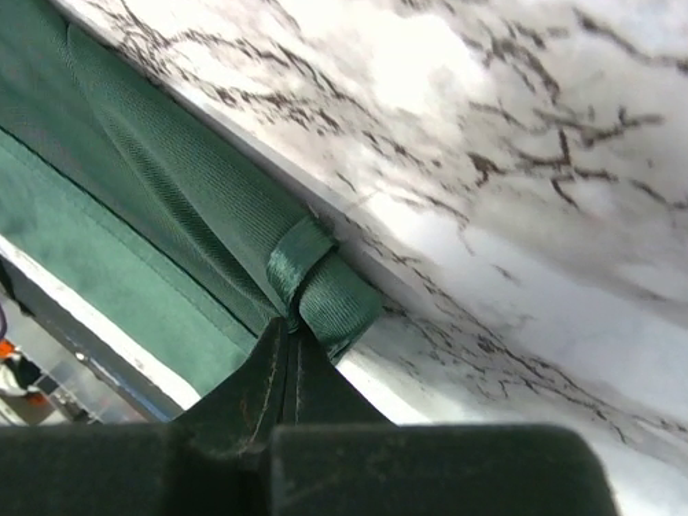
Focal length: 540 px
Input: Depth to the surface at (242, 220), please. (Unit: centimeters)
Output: 11.5 centimeters
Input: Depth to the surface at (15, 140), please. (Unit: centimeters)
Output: 18.2 centimeters
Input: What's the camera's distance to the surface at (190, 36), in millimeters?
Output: 101 millimeters
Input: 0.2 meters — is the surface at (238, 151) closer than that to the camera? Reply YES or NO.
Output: YES
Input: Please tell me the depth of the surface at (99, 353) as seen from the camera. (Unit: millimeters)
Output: 412 millimeters
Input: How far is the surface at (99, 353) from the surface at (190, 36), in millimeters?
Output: 370 millimeters
